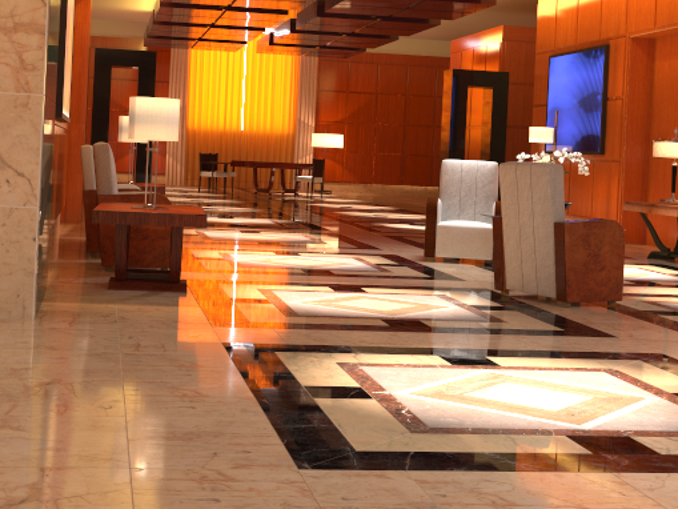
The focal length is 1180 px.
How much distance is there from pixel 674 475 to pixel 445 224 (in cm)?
737

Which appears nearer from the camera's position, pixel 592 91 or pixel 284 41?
pixel 592 91

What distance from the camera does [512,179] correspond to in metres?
8.30

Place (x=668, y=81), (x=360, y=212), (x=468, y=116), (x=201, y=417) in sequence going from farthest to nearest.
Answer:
(x=468, y=116) → (x=360, y=212) → (x=668, y=81) → (x=201, y=417)

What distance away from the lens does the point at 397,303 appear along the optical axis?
7.82 meters

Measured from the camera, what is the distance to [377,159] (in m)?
31.4

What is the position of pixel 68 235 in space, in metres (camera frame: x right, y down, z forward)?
(-2.79, -0.20, 12.06)

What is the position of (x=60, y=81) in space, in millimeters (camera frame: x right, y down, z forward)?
(-2044, -1263, 8503)

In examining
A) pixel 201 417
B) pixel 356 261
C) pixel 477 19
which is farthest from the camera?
pixel 477 19

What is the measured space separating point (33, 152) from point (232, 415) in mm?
2501

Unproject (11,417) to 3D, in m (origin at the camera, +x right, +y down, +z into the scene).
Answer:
(-1.12, 0.55, 4.02)

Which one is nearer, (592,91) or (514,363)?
(514,363)

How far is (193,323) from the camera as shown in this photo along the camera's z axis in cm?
643

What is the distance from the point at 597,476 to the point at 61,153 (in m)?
7.79

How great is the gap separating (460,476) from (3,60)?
3.64m

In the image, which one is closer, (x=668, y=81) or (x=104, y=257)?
(x=104, y=257)

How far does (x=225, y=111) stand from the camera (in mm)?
30352

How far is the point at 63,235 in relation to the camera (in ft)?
39.4

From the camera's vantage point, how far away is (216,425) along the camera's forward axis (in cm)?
409

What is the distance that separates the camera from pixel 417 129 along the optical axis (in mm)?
31536

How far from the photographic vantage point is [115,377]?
4811mm

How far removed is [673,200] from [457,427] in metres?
8.84

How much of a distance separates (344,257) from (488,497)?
769 cm
